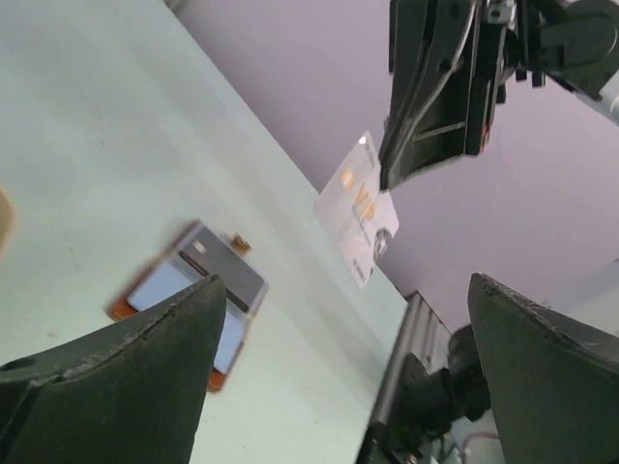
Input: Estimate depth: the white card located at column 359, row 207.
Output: Somewhere near 8.9 inches.
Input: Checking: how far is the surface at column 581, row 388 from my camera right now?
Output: Its depth is about 2.8 inches.
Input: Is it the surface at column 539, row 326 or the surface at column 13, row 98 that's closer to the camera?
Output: The surface at column 539, row 326 is closer.
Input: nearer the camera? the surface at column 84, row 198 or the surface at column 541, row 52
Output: The surface at column 541, row 52 is nearer.
